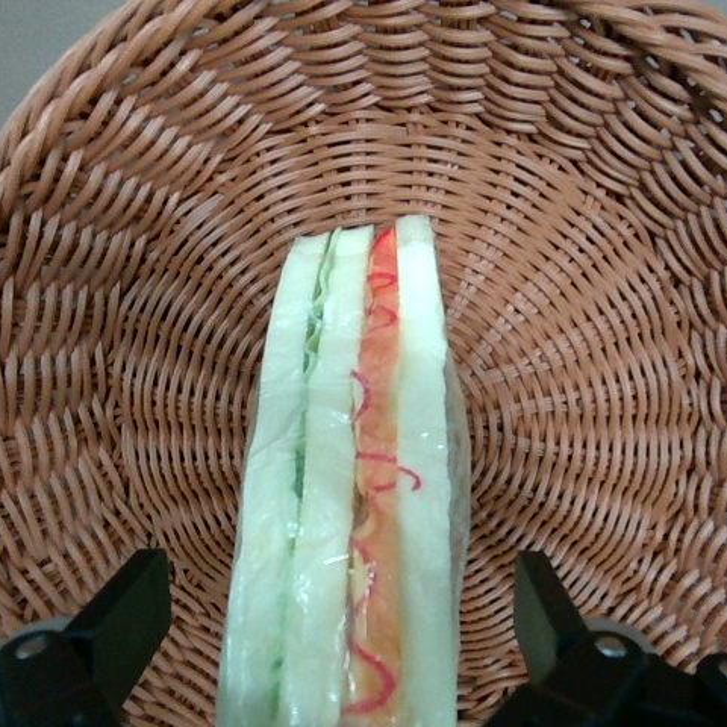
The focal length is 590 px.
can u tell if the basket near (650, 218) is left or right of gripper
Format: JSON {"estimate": "right"}
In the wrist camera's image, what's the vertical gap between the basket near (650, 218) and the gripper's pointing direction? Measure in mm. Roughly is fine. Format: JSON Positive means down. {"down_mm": -97}
